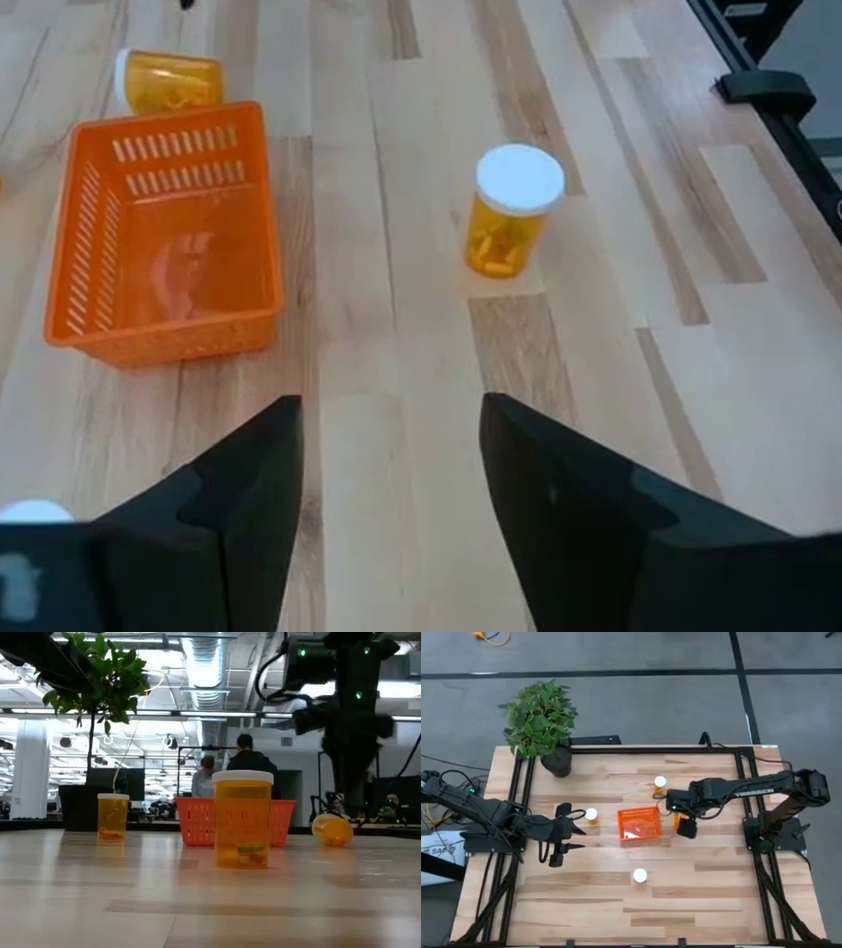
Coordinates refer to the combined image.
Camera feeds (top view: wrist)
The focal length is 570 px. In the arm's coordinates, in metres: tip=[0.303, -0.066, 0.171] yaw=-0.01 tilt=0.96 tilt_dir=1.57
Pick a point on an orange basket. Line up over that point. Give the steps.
Orange basket: at (158, 238)
Going straight down, the gripper lands at: (373, 588)
Offset right in the picture ≈ -0.131 m
Offset up in the picture ≈ 0.203 m
Picture right, in the arm's axes = (cos(yaw), sin(yaw)) = (cos(-0.01), sin(-0.01)) = (1.000, -0.010)
Picture up, in the arm's axes = (-sin(yaw), cos(yaw)) = (0.010, 1.000)
Move = offset right × picture right + offset up × picture up = -0.131 × (1.000, -0.010) + 0.203 × (0.010, 1.000) = (-0.129, 0.204) m
Goal = tip + move = (0.303, -0.066) + (-0.129, 0.204) = (0.174, 0.138) m
Length of the move = √((-0.129)² + 0.204²) = 0.241 m
Already lined up (within 0.02 m)? 0.241 ≥ 0.02, so no
